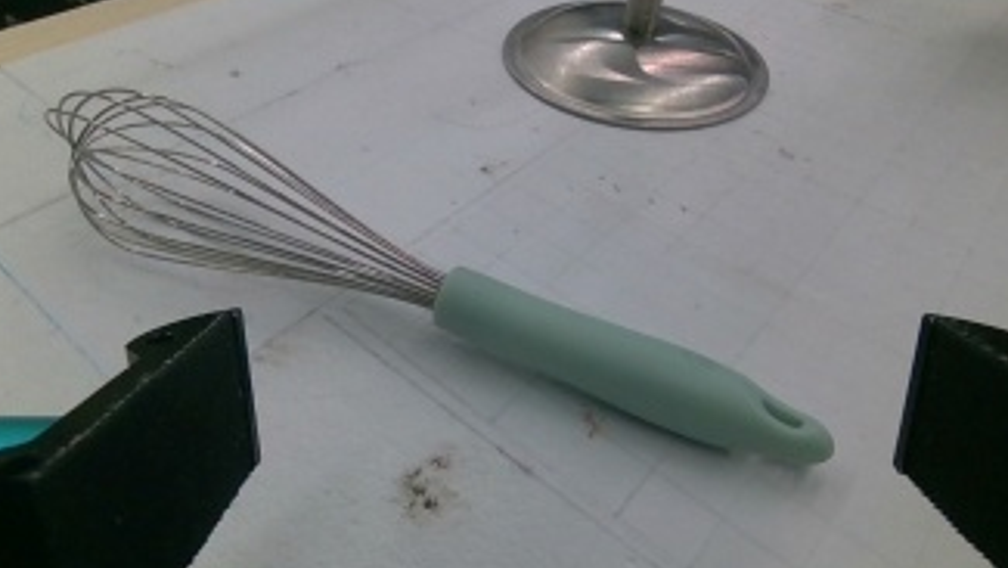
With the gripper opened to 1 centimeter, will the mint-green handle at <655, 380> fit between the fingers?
No
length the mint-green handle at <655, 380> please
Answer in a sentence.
Measured along its longest side, the mint-green handle at <655, 380> is about 12.5 centimeters.
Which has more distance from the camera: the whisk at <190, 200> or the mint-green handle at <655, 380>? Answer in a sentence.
Of the mint-green handle at <655, 380> and the whisk at <190, 200>, the one farther from the camera is the whisk.
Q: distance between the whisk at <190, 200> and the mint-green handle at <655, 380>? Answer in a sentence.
The direct distance between the whisk at <190, 200> and the mint-green handle at <655, 380> works out to 20.1 centimeters.
